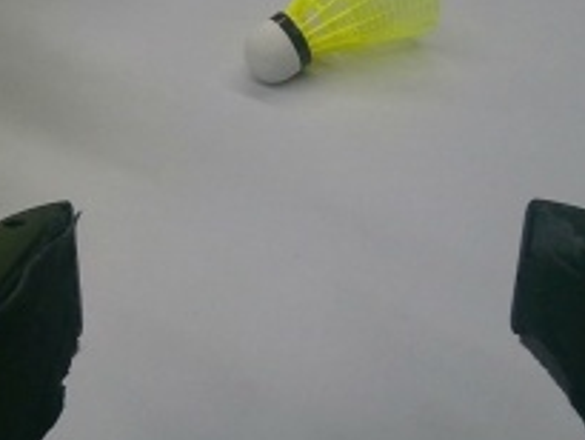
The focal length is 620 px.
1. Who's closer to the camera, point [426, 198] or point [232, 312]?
Point [232, 312] is closest.
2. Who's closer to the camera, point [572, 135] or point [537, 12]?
Point [572, 135] is closest.
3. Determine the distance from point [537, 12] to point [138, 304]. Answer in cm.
About 24.6 centimeters apart.
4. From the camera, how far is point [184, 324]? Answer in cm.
19.3 centimeters.
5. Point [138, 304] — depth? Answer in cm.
Close to 19.8 centimeters.
